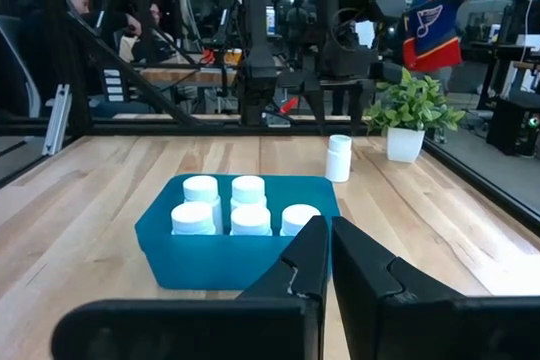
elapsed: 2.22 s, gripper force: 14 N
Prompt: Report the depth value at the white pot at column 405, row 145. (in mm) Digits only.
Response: 607

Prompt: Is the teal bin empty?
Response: No

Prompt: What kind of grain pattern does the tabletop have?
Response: Wood

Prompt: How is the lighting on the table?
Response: Bright and even

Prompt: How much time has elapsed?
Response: 2.22 s

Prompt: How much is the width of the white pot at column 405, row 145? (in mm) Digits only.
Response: 64

